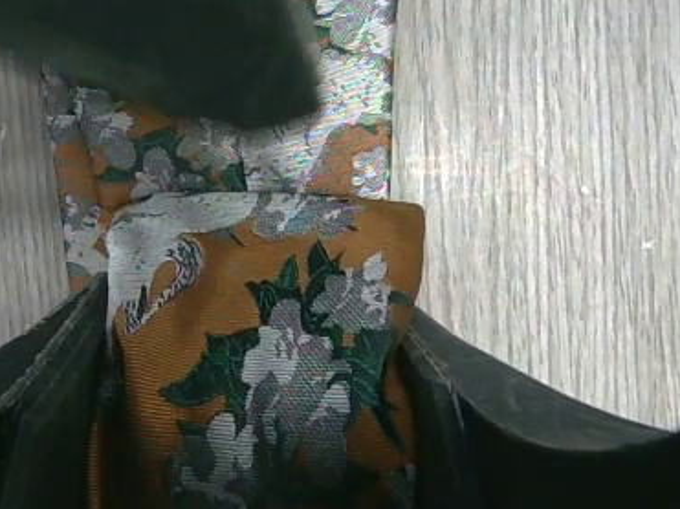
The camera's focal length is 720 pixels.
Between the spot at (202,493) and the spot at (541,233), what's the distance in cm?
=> distance from the spot at (202,493) to the spot at (541,233) is roughly 9.3 cm
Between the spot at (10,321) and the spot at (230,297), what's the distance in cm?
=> distance from the spot at (10,321) to the spot at (230,297) is roughly 7.3 cm
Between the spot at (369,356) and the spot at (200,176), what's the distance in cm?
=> distance from the spot at (369,356) to the spot at (200,176) is roughly 4.3 cm
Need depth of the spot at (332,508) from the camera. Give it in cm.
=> Judging by eye, the spot at (332,508) is 10.4 cm from the camera.
